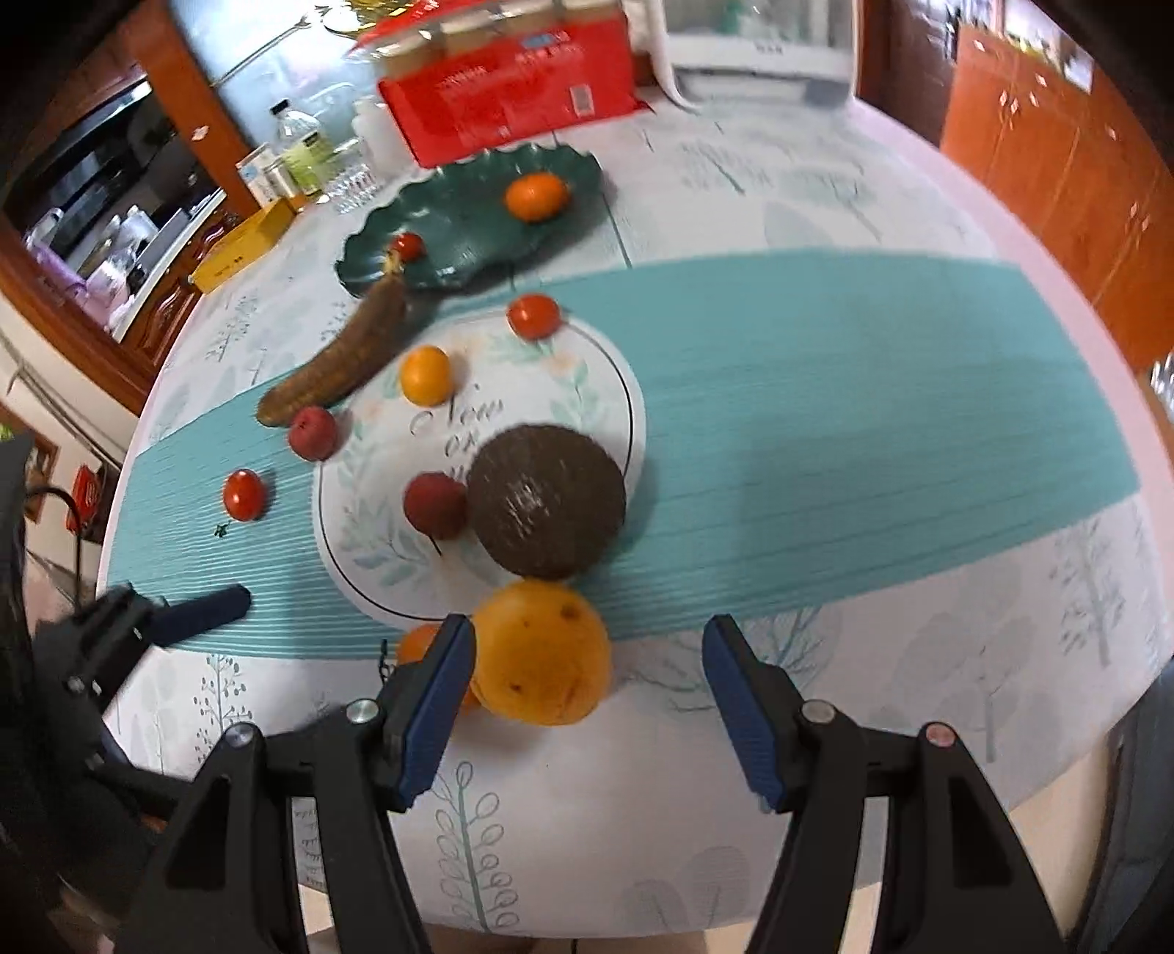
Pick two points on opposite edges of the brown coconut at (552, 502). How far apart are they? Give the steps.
True size ≈ 6.1 cm
Edge pixels: (467, 502), (626, 502)
Size in pixels = 626 - 467 = 159 px
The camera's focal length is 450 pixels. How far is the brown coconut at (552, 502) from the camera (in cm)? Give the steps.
Depth = focal length * true size / size in pixels = 450 * 6.1 / 159 = 17.3 cm
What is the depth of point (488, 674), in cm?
14.0
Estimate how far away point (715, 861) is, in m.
0.14
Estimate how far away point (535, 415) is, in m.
0.23
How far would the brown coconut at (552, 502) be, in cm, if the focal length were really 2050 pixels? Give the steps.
Depth = focal length * true size / size in pixels = 2050 * 6.1 / 159 = 78.6 cm
